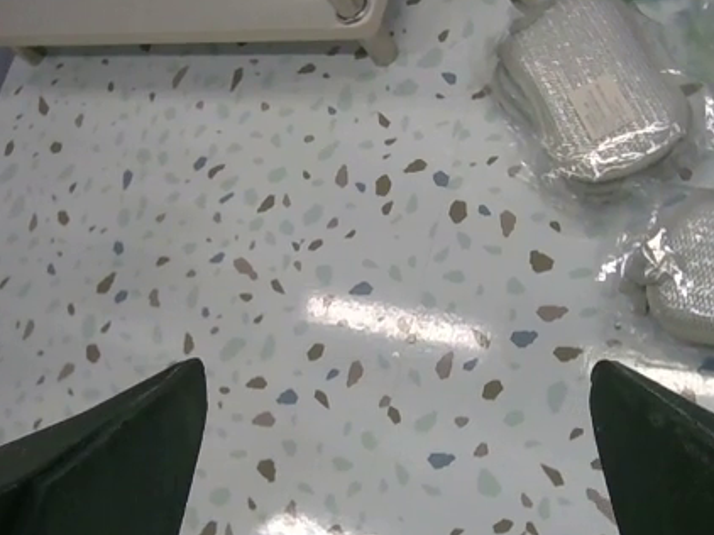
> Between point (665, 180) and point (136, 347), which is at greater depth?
My answer is point (136, 347).
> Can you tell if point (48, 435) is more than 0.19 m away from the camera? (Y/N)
N
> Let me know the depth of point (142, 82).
Maybe 0.715 m.
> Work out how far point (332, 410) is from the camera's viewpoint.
That's 0.504 m.
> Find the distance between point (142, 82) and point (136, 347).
Around 0.287 m.
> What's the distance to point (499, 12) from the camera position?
That's 0.551 m.
